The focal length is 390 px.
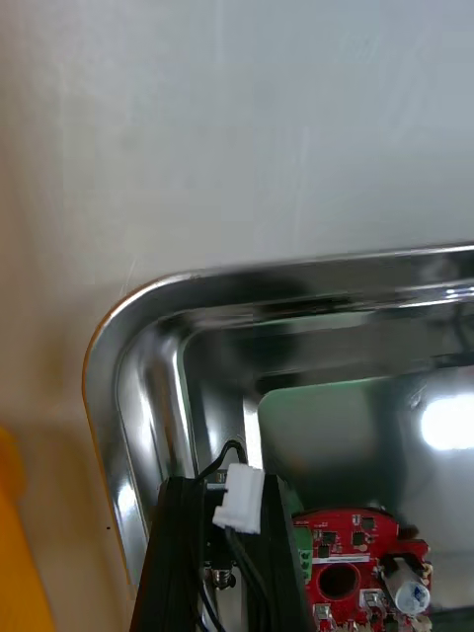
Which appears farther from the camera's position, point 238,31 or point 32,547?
point 32,547

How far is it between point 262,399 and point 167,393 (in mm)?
39

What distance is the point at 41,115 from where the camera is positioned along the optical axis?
0.420ft

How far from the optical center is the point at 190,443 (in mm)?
165

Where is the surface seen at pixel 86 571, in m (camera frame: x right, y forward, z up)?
(-0.069, 0.188, -0.130)

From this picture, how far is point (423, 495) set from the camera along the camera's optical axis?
0.181 meters

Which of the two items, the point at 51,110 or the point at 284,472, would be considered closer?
the point at 51,110

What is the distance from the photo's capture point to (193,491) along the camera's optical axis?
95 mm

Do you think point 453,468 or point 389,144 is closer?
point 389,144

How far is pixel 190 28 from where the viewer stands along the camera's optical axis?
0.401 feet

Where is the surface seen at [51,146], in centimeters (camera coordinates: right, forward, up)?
(-6.0, 13.1, 5.4)

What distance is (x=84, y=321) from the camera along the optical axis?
0.150 meters

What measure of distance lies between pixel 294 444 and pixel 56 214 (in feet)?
0.437

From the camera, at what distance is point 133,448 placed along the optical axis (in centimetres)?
13.8

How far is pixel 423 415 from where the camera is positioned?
0.550ft

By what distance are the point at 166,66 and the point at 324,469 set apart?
17.1 centimetres

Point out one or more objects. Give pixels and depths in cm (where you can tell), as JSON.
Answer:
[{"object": "white connector", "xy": [240, 497]}, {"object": "circuit board", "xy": [358, 573], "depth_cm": 18.1}]

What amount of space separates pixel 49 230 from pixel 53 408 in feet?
0.241
